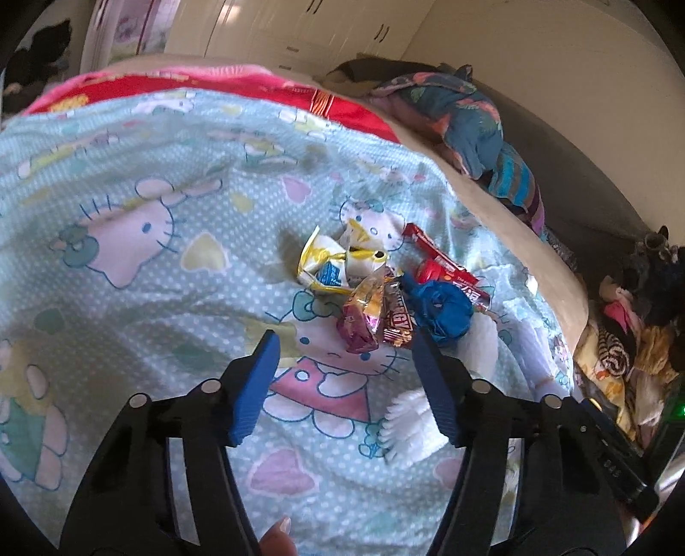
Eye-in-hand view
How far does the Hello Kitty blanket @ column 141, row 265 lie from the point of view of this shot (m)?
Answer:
Approximately 0.134 metres.
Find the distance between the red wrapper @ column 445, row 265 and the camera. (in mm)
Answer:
Approximately 282 millimetres.
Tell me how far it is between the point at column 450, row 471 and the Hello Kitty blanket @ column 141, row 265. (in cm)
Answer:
Approximately 25.0 centimetres.
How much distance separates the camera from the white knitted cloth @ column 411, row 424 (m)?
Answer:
Approximately 0.110 metres.
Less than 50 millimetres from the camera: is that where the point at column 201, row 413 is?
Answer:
No.
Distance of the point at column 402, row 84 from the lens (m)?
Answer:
Approximately 1.104 metres.
